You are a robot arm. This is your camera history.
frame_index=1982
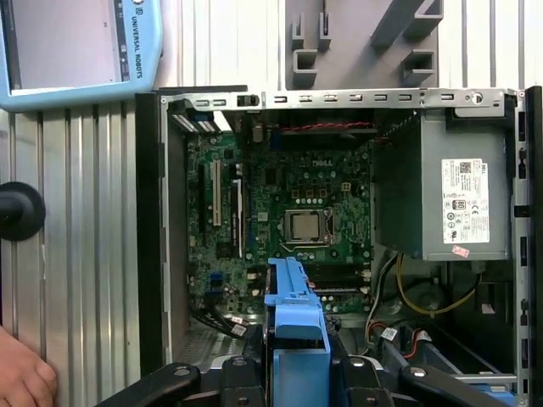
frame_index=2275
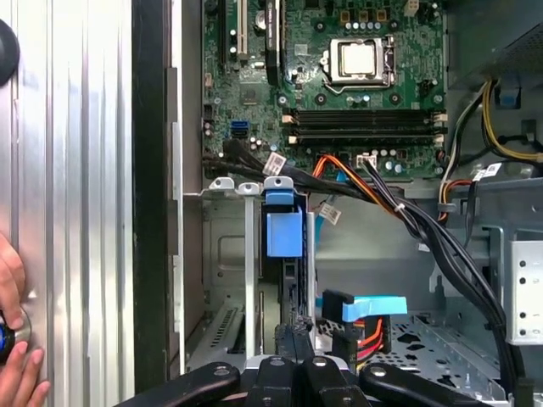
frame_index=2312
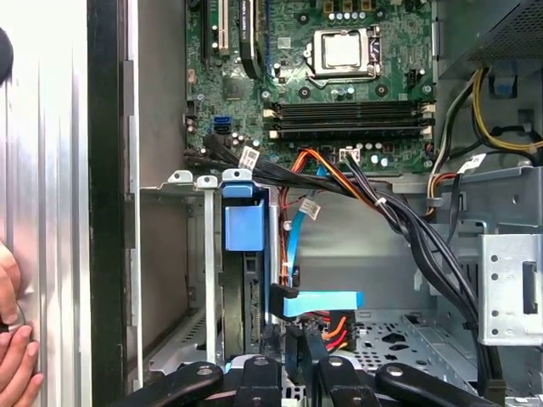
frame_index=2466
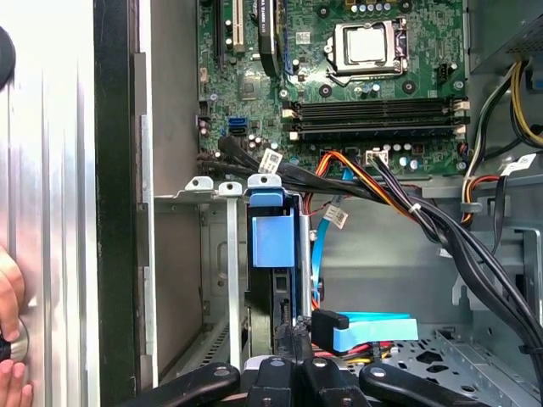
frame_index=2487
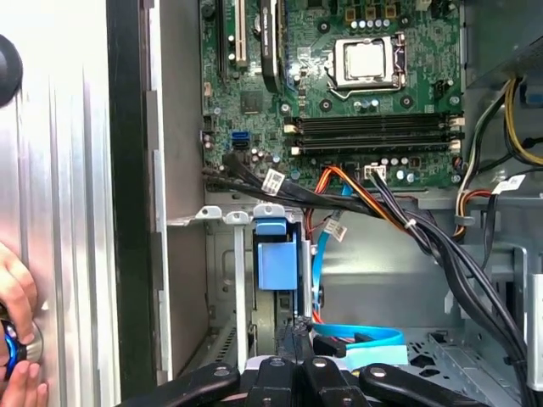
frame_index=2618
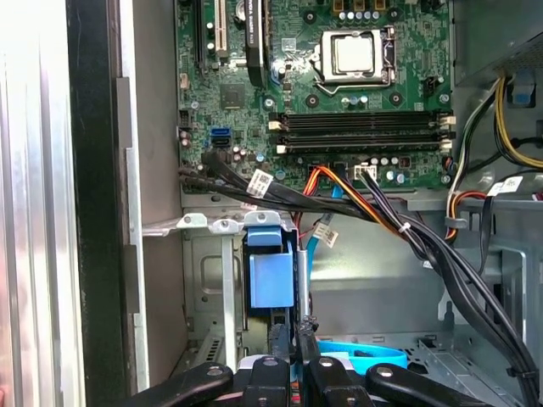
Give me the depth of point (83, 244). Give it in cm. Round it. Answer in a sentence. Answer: Point (83, 244) is at a depth of 15 cm.
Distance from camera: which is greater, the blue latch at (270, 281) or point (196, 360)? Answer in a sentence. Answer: In terms of distance to the camera, between the blue latch at (270, 281) and point (196, 360) the larger belongs to point (196, 360).
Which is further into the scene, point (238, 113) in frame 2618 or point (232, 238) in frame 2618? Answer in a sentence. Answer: In terms of distance to the camera, between point (238, 113) in frame 2618 and point (232, 238) in frame 2618 the larger belongs to point (238, 113) in frame 2618.
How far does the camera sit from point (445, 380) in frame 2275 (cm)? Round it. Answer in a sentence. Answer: Seen from the camera, point (445, 380) in frame 2275 lies at a depth of 23 cm.
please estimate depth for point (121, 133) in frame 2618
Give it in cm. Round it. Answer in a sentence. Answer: The estimated depth of point (121, 133) in frame 2618 from the camera is 15 cm.
